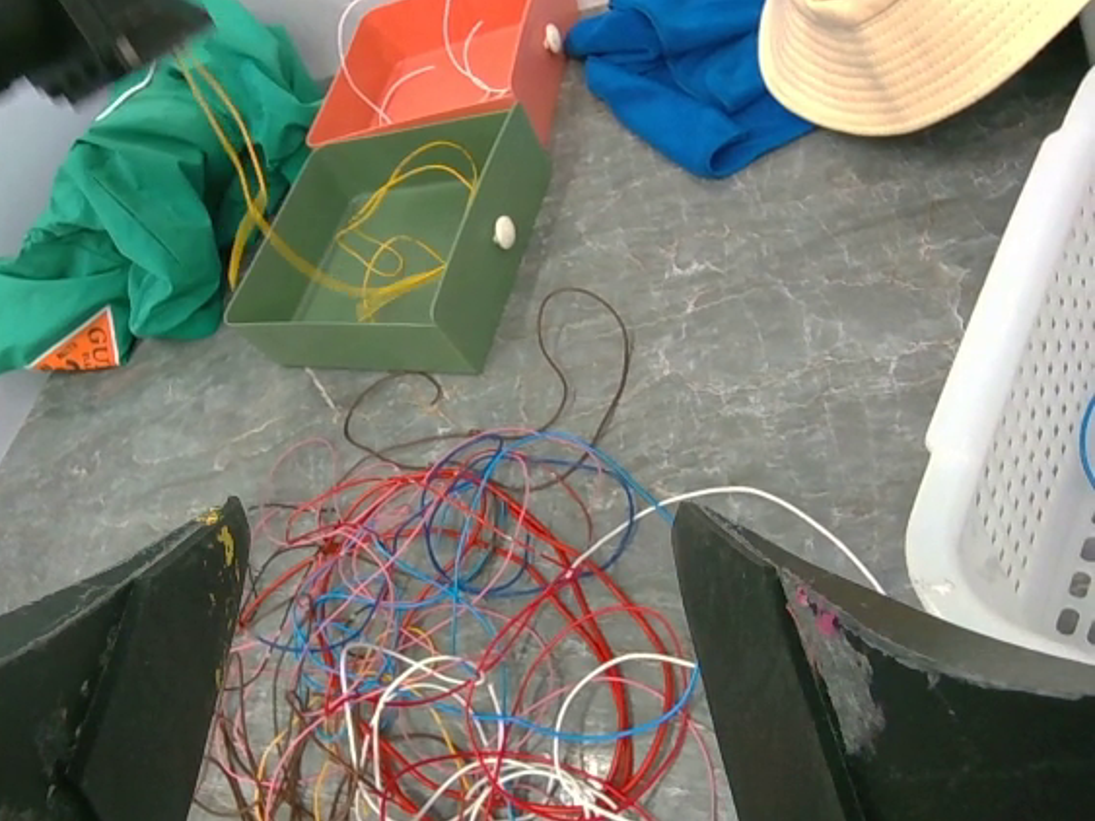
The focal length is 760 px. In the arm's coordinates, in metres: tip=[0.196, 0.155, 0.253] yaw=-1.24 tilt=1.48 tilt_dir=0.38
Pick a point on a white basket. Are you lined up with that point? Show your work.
White basket: pixel (1002, 522)
Spot straight below the gripper: (719, 747)
Error right in the picture ≈ 0.122 m
Error up in the picture ≈ 0.053 m
Picture right, in the arm's axes = (cos(yaw), sin(yaw)) = (cos(-1.24), sin(-1.24)) = (0.325, -0.946)
Picture up, in the arm's axes = (-sin(yaw), cos(yaw)) = (0.946, 0.325)
Move = error right × picture right + error up × picture up = 0.122 × (0.325, -0.946) + 0.053 × (0.946, 0.325) = (0.090, -0.098) m
Target = tip + move = (0.196, 0.155) + (0.090, -0.098) = (0.286, 0.057) m
Distance to move = √(0.090² + (-0.098)²) = 0.133 m
Lined up (within 0.02 m)? 0.133 ≥ 0.02, so no
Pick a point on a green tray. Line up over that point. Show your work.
Green tray: pixel (401, 343)
Spot straight below the gripper: (719, 747)
Error right in the picture ≈ -0.146 m
Error up in the picture ≈ 0.250 m
Picture right, in the arm's axes = (cos(yaw), sin(yaw)) = (cos(-1.24), sin(-1.24)) = (0.325, -0.946)
Picture up, in the arm's axes = (-sin(yaw), cos(yaw)) = (0.946, 0.325)
Move = error right × picture right + error up × picture up = -0.146 × (0.325, -0.946) + 0.250 × (0.946, 0.325) = (0.189, 0.219) m
Target = tip + move = (0.196, 0.155) + (0.189, 0.219) = (0.385, 0.374) m
Distance to move = √(0.189² + 0.219²) = 0.289 m
Lined up to begin with (within 0.02 m)? 0.289 ≥ 0.02, so no
